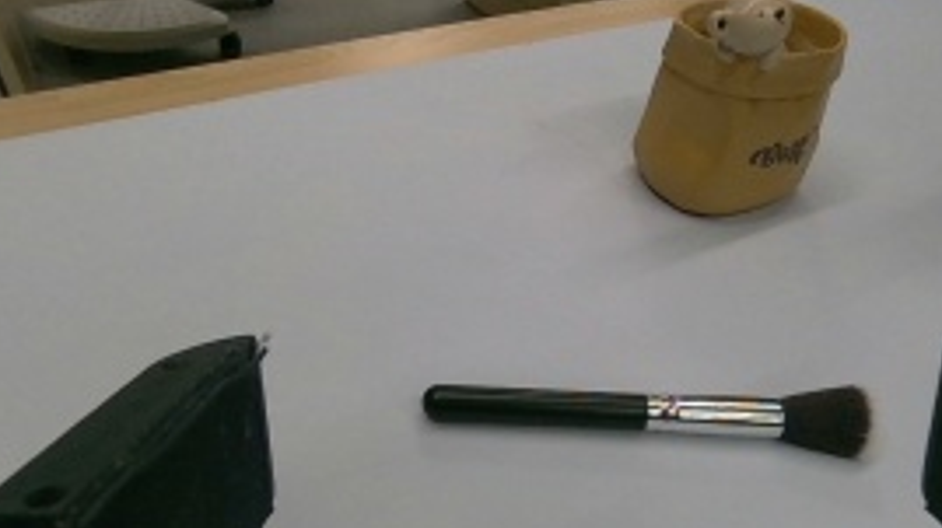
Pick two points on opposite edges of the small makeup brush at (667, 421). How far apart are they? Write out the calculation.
Physical size ≈ 14.3 cm
Opposite edges: (435, 421), (870, 421)
Apparent size = 870 − 435 = 435 px
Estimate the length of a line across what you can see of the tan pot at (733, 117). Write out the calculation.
Physical size ≈ 7.5 cm
Opposite edges: (657, 80), (817, 131)
Apparent size = √((817 − 657)² + (131 − 80)²) = 168 px
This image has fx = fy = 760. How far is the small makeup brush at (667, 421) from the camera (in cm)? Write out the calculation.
Distance from the camera = focal length × physical size ÷ apparent size = 760 × 14.3 ÷ 435 = 25.0 cm
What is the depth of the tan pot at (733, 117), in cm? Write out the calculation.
Distance from the camera = focal length × physical size ÷ apparent size = 760 × 7.5 ÷ 168 = 33.9 cm
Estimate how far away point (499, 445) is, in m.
0.249
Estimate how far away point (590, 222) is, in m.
0.346
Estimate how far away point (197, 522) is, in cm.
8.0
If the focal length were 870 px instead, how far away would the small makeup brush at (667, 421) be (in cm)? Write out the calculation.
Distance from the camera = focal length × physical size ÷ apparent size = 870 × 14.3 ÷ 435 = 28.6 cm
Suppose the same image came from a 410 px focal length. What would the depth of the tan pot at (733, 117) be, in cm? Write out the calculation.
Distance from the camera = focal length × physical size ÷ apparent size = 410 × 7.5 ÷ 168 = 18.3 cm
